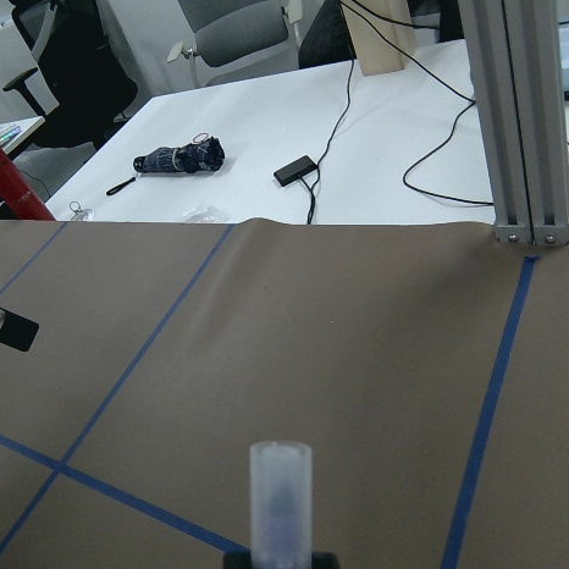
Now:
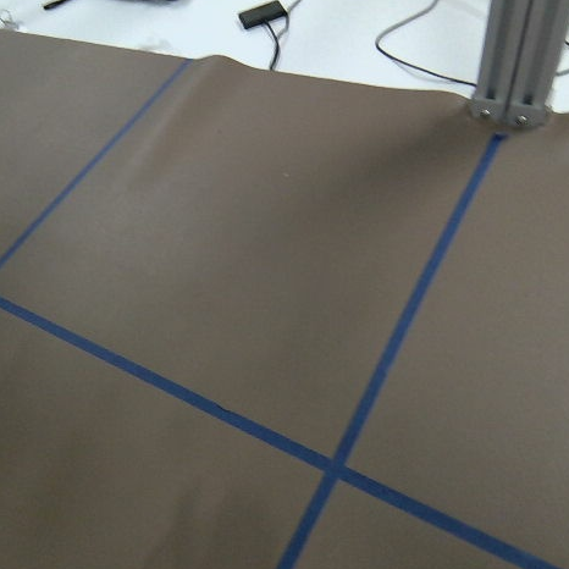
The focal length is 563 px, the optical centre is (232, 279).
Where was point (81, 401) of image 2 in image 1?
out of view
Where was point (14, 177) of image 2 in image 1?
[88, 354]
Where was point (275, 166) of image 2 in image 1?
[321, 315]
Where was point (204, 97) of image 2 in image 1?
[249, 258]
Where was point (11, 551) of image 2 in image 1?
out of view
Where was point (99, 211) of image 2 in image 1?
[165, 378]
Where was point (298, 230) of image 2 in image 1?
[351, 374]
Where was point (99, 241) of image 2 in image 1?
[167, 407]
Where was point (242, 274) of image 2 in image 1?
[303, 425]
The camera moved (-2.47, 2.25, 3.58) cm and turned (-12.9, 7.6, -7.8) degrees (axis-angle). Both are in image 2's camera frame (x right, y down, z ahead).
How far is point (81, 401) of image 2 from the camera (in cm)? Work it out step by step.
Match in image 1: out of view, so can't triangulate
Depth ≈ 46.5 cm
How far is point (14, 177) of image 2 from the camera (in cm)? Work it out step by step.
Match in image 1: (88, 354)
Lens distortion: small
With the camera's turn undone = (88, 354) rotated by (12.9, -7.6, 7.8) degrees = (5, 201)
Disparity in y = 201 - 177 = 24 px
Pixels from centre = 201 - 279 = -78 px
Depth = (focal length * move down - pixels from centre * move ahead) / disparity = (563 * 2.25 - (-78) * 3.58) / 24 = (1266.75 - (-279.24)) / 24 = 1545.99 / 24 = 64.4 cm
